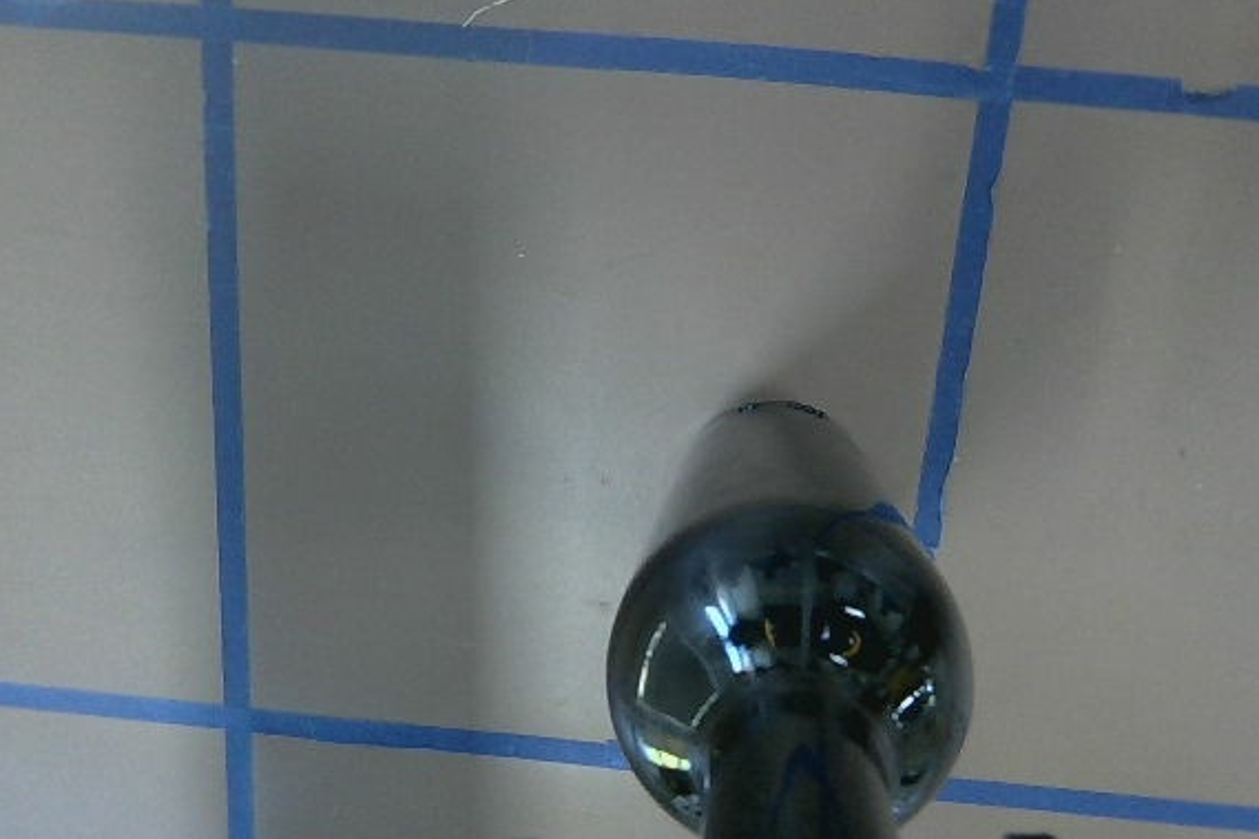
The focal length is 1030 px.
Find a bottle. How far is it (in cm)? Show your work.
Position in the image: (788, 638)
Edge pixels: (611, 718), (968, 718)
Size in the image = 968 - 611 = 357 px
Actual size ~ 6.8 cm
Depth = focal length * actual size / size in the image = 1030 * 6.8 / 357 = 19.6 cm
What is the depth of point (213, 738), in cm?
38.5
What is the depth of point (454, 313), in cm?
33.8
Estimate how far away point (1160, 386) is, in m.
0.333
